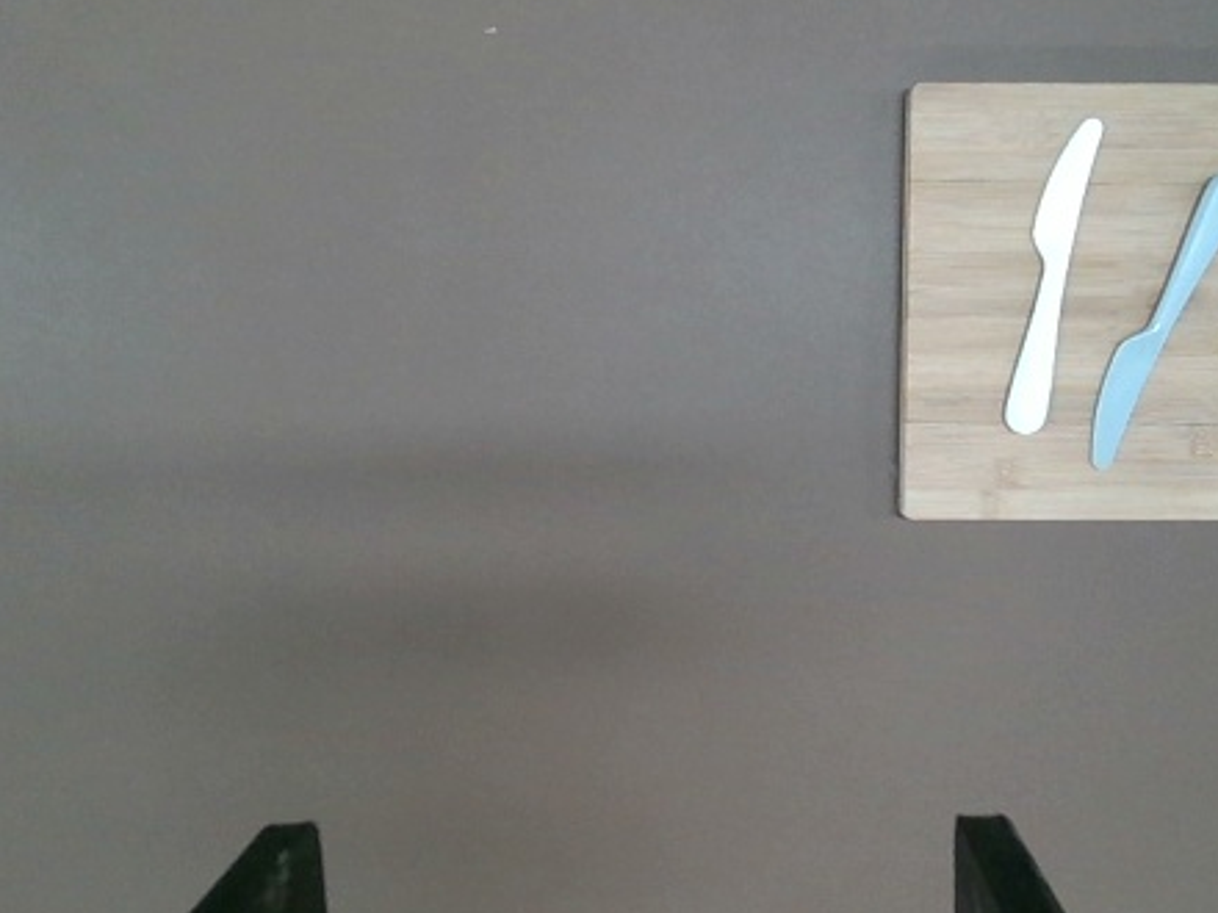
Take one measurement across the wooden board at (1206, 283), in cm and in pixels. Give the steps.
True size ≈ 23.4 cm
Edge pixels: (1205, 515), (1208, 86)
Size in pixels = sqrt((1208 - 1205)^2 + (515 - 86)^2) = 429 px
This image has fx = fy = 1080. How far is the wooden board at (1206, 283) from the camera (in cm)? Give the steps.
Depth = focal length * true size / size in pixels = 1080 * 23.4 / 429 = 58.9 cm
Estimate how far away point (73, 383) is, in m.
0.605
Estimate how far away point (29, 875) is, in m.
0.636
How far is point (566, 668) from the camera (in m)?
0.622
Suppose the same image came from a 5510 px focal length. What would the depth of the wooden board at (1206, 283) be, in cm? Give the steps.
Depth = focal length * true size / size in pixels = 5510 * 23.4 / 429 = 300.5 cm
